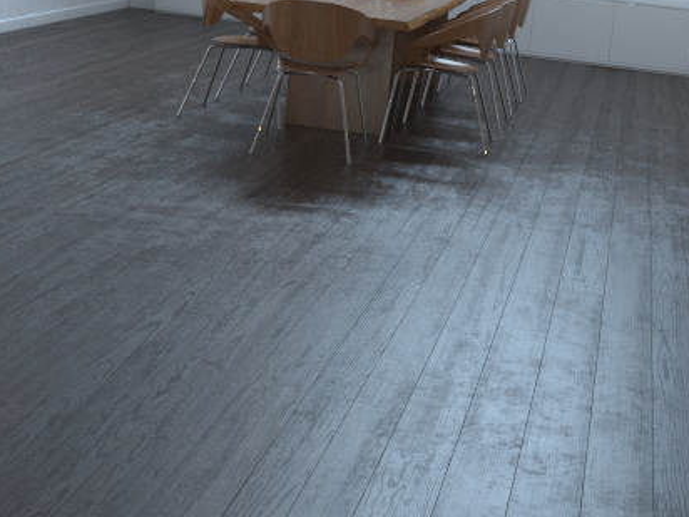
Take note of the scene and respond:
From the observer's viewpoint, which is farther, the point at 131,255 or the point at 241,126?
the point at 241,126

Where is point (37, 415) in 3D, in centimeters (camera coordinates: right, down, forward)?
(-80, 41, 408)

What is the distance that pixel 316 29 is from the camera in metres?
7.62

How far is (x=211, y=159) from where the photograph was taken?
756 cm

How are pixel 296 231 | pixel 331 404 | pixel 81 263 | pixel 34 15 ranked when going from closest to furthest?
pixel 331 404 < pixel 81 263 < pixel 296 231 < pixel 34 15

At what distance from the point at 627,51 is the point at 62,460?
1022cm

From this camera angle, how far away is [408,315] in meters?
5.23

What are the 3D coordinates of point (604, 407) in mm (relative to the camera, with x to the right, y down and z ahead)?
(786, 451, 4475)

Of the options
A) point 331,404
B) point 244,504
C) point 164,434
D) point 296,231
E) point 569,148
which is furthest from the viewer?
point 569,148

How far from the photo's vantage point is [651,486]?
391cm

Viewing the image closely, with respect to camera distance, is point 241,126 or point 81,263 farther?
point 241,126

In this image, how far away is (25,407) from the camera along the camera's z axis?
413cm

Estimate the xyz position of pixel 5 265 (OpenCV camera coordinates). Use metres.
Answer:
(-1.19, 0.02, 5.43)

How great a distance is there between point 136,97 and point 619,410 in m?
5.35

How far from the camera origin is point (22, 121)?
26.6ft

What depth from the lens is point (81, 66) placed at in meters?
10.2

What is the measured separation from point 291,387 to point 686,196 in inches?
154

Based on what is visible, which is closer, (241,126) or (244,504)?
(244,504)

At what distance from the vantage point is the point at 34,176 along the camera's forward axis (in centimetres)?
684

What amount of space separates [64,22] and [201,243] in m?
7.05

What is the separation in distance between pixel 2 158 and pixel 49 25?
5285 mm

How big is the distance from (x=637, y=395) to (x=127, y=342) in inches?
62.6

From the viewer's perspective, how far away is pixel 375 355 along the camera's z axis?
478 cm
